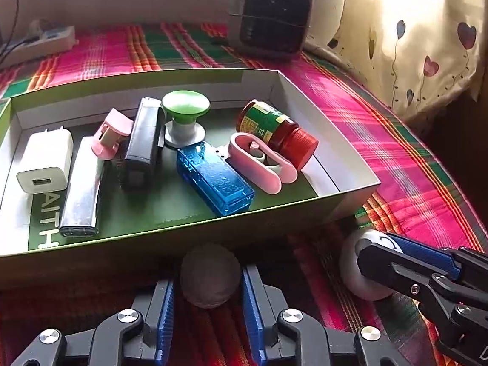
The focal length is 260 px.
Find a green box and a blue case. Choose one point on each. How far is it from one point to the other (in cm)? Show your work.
Green box: at (7, 244), depth ≈ 11.9 cm
Blue case: at (222, 188), depth ≈ 14.6 cm
Gap across the image ≈ 12.9 cm
Depth gap = 14.6 − 11.9 = 2.7 cm
Total distance = √(gap across the image² + depth gap²) = √(12.9² + 2.7²) = 13.2 cm
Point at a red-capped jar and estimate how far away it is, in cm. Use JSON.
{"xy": [260, 119], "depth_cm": 17.4}
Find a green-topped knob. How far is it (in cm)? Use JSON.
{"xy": [184, 106], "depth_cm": 16.7}
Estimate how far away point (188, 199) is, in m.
0.158
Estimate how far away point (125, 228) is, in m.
0.139
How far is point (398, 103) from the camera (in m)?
0.409
